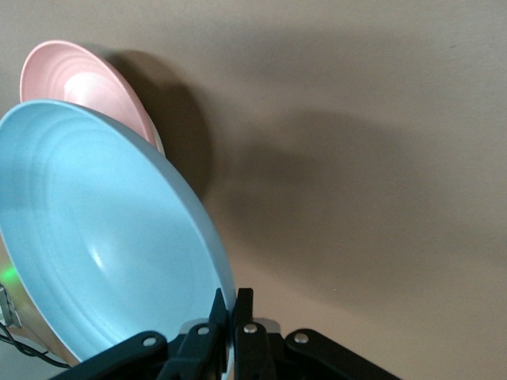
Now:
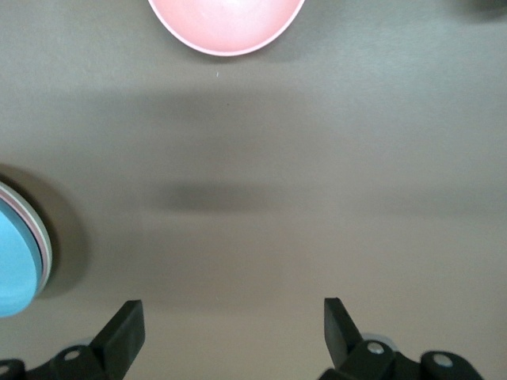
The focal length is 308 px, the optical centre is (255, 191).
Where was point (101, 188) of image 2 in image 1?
[237, 131]
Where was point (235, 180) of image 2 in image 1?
[419, 161]
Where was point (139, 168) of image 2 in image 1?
[291, 116]
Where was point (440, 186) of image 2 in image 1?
out of view
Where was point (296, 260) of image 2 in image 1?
[464, 284]
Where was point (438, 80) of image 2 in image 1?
out of view
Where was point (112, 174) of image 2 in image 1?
[255, 117]
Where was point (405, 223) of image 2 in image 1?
out of view
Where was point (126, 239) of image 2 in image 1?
[249, 197]
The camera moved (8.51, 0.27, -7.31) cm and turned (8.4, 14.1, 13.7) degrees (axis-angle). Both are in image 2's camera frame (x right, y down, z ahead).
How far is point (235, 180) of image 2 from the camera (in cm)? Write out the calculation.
Same point in image 1: (419, 161)
Lens distortion: small
Corrected for the turn = (419, 161) rotated by (-8.4, -14.1, -13.7) degrees = (326, 181)
Parallax in x = 326 − 235 = 91 px
Pixels from centre = 326 − 255 = 71 px
Depth = (focal length × move right − pixels from centre × move ahead) / parallax = (308 × 8.51 − 71 × (-7.31)) / 91 = (2621.08 − (-519.01)) / 91 = 3140.09 / 91 = 34.5 cm
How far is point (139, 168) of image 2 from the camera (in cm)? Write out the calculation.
Same point in image 1: (291, 116)
Lens distortion: small
Corrected for the turn = (291, 116) rotated by (-8.4, -14.1, -13.7) degrees = (202, 165)
Parallax in x = 202 − 139 = 63 px
Pixels from centre = 202 − 255 = -53 px
Depth = (focal length × move right − pixels from centre × move ahead) / parallax = (308 × 8.51 − (-53) × (-7.31)) / 63 = (2621.08 − 387.43) / 63 = 2233.65 / 63 = 35.5 cm
